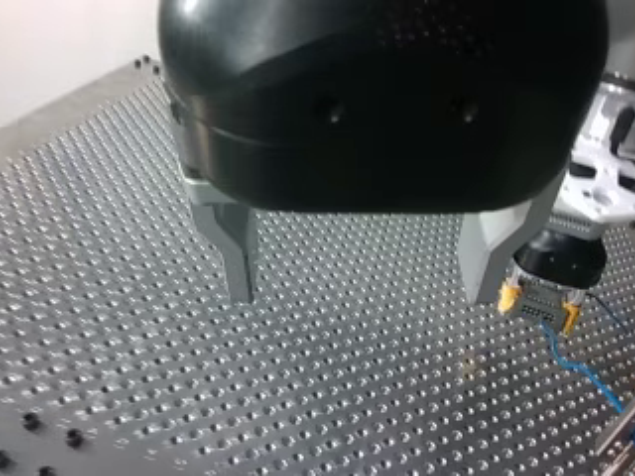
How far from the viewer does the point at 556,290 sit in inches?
20.74

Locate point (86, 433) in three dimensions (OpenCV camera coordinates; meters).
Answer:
(-0.148, 0.125, 0.383)

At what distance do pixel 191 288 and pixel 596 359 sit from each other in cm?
39.2

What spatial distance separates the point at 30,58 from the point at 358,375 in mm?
1412

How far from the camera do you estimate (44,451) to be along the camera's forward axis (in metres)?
0.366

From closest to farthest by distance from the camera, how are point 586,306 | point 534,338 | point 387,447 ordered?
point 387,447 → point 534,338 → point 586,306

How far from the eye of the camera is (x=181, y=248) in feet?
1.871

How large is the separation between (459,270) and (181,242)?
0.977ft

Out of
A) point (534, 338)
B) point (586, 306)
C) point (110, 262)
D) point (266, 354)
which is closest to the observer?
point (266, 354)

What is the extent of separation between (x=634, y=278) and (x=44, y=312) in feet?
2.163

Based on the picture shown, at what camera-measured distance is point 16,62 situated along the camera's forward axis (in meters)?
1.553

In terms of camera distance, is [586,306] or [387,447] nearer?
[387,447]

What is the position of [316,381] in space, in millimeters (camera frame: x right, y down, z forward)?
(-1, 113, 469)

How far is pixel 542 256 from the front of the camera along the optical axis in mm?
499

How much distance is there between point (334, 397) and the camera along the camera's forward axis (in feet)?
1.511

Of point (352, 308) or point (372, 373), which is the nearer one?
point (372, 373)

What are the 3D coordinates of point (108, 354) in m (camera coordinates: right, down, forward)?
(-0.154, 0.086, 0.443)

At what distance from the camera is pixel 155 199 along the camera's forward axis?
2.061 feet

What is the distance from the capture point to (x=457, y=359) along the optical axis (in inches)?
21.00

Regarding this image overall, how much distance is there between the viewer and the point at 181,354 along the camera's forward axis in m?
0.460

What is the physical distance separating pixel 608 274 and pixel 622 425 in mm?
462

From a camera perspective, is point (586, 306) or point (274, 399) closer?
point (274, 399)

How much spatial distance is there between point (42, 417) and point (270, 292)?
0.221 meters
